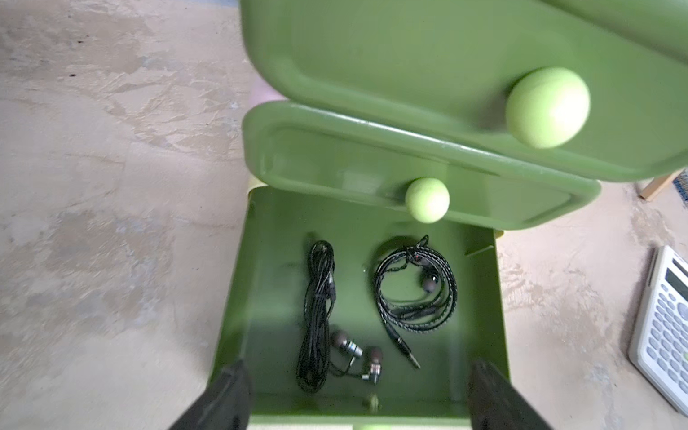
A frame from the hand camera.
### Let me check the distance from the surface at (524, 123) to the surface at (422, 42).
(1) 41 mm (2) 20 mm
(1)

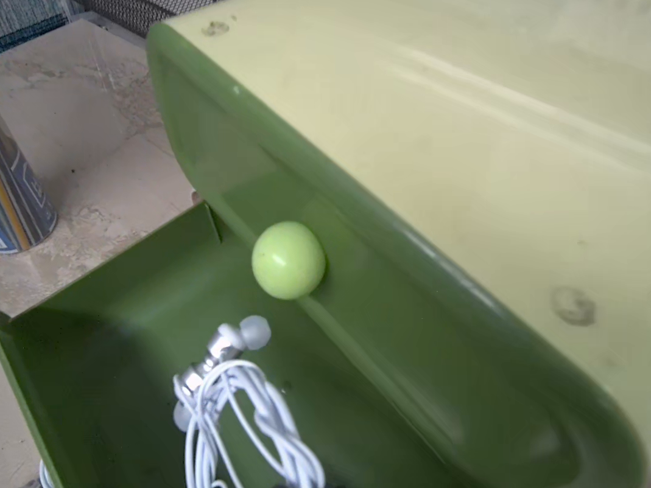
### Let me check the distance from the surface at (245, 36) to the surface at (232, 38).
5 mm.

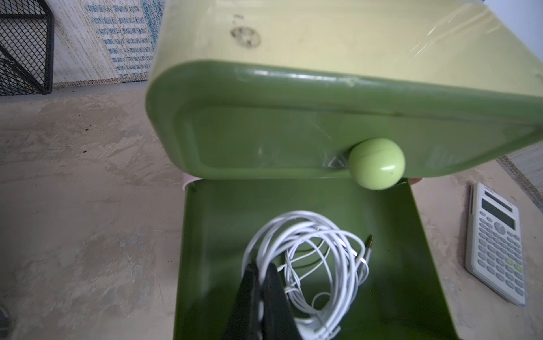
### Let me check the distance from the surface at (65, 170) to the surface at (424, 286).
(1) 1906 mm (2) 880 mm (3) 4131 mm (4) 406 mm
(4)

